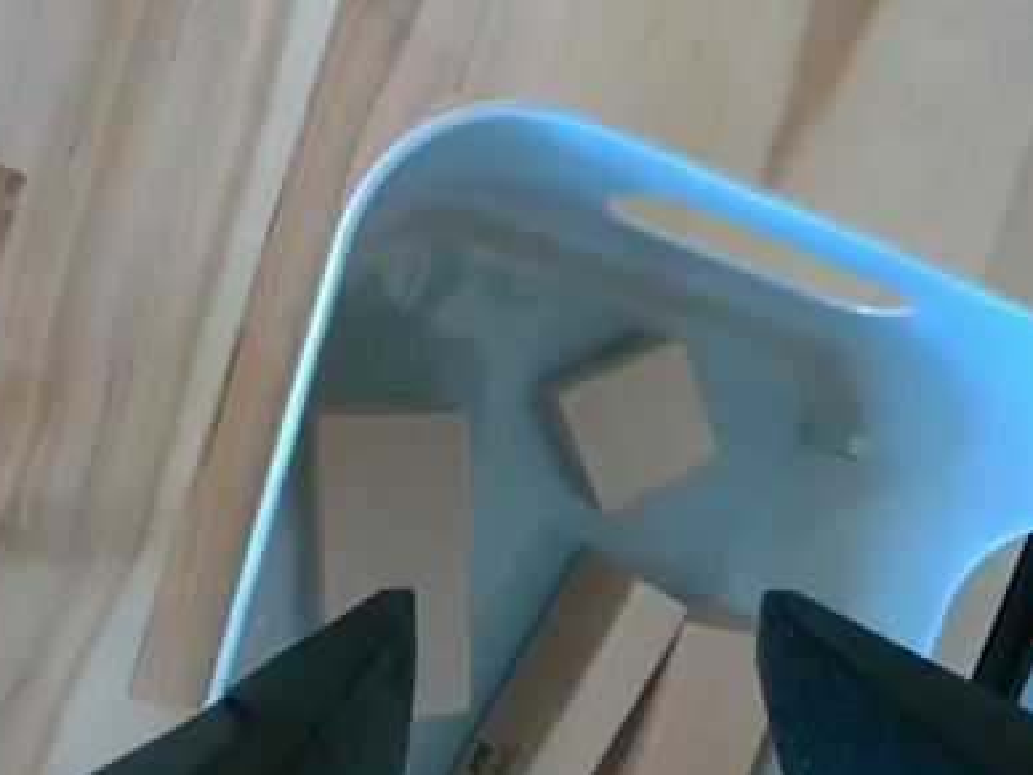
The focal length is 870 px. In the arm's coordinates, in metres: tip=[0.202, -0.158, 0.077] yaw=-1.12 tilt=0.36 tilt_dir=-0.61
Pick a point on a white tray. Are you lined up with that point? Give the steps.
White tray: at (1023, 398)
Going straight down, the gripper lands at: (465, 521)
Gap right in the picture ≈ 0.090 m
Gap up in the picture ≈ 0.026 m
Picture right, in the arm's axes = (cos(yaw), sin(yaw)) = (cos(-1.12), sin(-1.12)) = (0.436, -0.900)
Picture up, in the arm's axes = (-sin(yaw), cos(yaw)) = (0.900, 0.436)
Move = gap right × picture right + gap up × picture up = 0.090 × (0.436, -0.900) + 0.026 × (0.900, 0.436) = (0.063, -0.070) m
Target = tip + move = (0.202, -0.158) + (0.063, -0.070) = (0.265, -0.228) m
Length of the move = √(0.063² + (-0.070)²) = 0.094 m
Lined up (within 0.02 m)? 0.094 ≥ 0.02, so no
